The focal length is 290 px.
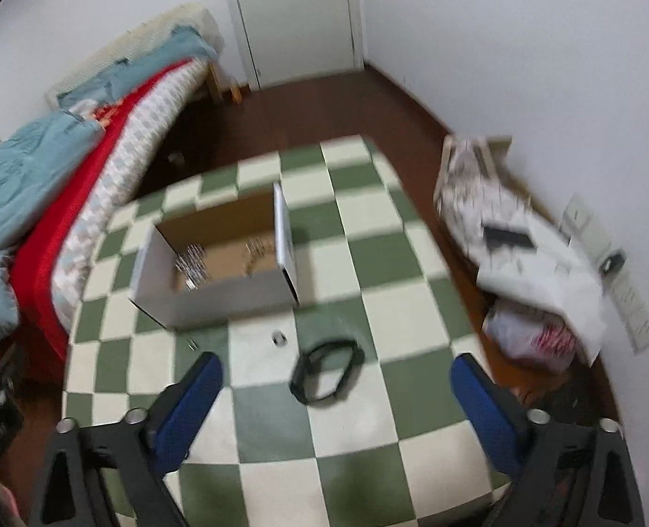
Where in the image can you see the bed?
(58, 181)

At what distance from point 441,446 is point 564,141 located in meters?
0.769

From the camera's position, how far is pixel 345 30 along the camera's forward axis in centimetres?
163.5

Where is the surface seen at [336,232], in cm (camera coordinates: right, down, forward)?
(1.5, -3.9, 35.7)

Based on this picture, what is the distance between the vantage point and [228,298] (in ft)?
0.902

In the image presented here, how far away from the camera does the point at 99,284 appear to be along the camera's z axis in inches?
14.52

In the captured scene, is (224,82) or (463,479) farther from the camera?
(224,82)

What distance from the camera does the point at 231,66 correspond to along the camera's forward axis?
67.68 inches

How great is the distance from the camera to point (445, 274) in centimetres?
30.1

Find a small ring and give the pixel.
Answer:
[279, 338]

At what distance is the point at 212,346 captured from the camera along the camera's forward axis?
0.942 feet

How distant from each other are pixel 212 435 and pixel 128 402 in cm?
12.6

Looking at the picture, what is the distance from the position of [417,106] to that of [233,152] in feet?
3.275

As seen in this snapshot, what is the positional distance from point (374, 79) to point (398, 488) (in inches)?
87.90

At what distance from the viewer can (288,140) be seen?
52.72 inches

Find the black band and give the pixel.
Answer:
(327, 373)

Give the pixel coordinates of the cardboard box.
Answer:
(217, 298)

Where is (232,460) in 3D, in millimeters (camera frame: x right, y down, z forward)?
(-89, 183, 215)

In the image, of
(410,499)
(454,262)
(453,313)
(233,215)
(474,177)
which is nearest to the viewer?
(410,499)

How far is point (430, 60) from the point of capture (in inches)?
40.46

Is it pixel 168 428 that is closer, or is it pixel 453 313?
pixel 168 428
